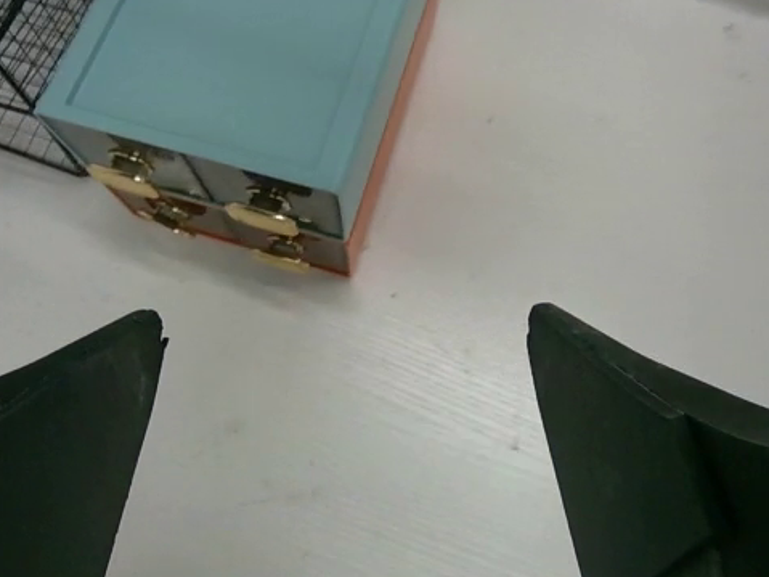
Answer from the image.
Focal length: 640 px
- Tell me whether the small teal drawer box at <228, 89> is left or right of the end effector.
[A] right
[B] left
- B
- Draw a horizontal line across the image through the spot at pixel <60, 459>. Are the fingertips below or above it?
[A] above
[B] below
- A
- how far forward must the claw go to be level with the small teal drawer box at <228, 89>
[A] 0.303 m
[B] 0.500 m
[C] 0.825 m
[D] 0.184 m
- D
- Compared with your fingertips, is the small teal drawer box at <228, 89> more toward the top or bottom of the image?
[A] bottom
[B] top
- B
